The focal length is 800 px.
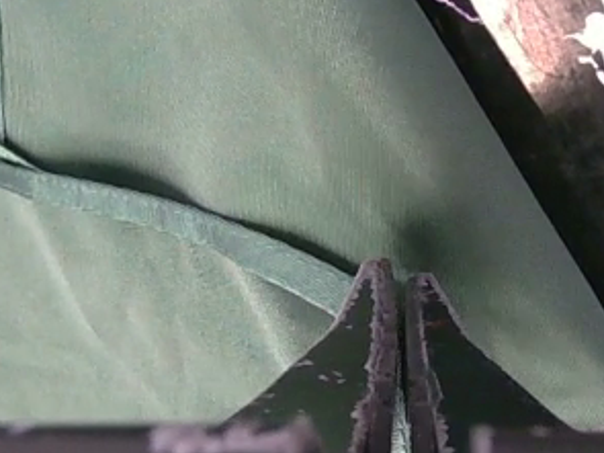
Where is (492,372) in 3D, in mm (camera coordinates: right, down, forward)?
(22, 17, 93)

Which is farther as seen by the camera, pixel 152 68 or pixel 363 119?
pixel 152 68

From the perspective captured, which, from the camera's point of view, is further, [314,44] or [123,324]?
[123,324]

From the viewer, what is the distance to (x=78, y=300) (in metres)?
0.229

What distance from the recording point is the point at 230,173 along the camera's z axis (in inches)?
6.91

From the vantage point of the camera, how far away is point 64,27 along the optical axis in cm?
18.4

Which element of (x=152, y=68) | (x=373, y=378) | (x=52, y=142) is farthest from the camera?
(x=52, y=142)

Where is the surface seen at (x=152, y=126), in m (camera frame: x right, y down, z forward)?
(-0.033, -0.023, 0.184)

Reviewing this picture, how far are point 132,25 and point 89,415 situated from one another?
0.438ft

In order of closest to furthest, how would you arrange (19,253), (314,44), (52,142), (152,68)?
(314,44)
(152,68)
(52,142)
(19,253)

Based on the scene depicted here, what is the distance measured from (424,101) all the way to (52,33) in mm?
93

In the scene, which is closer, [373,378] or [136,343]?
[373,378]

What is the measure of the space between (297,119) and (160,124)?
0.126ft

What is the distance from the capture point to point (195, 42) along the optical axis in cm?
16.5

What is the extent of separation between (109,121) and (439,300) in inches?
3.92

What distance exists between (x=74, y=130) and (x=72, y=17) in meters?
0.029

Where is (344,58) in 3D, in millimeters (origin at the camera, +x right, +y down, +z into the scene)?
(8, -30, 144)

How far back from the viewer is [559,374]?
0.154m

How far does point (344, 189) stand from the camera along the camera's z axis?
0.159m

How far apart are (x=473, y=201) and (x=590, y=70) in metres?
0.032

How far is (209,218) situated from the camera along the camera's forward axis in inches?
7.20

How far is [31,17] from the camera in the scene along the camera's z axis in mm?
189

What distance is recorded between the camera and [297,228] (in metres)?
0.171
